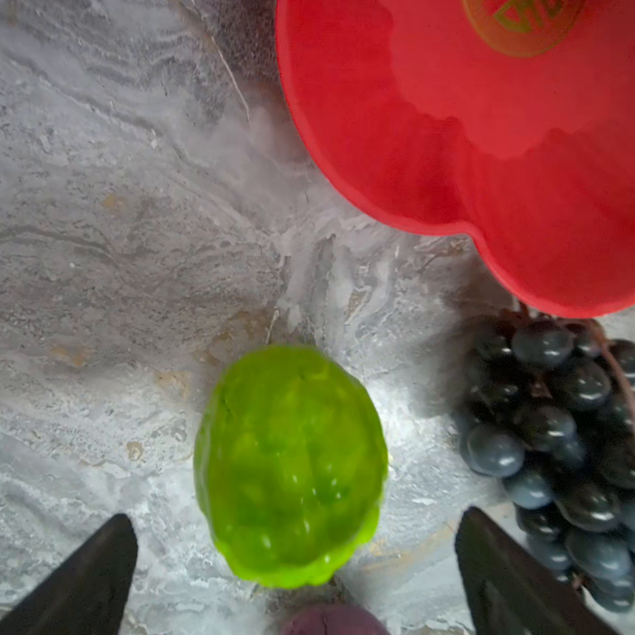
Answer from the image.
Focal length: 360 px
Considering only the bumpy green ball at (289,459) and the purple ball at (331,614), is the purple ball at (331,614) in the foreground or the background?
The background
If a depth map placed the bumpy green ball at (289,459) at the distance where the purple ball at (331,614) really is, would the mapped distance for the bumpy green ball at (289,459) be too low or too high?
Too high
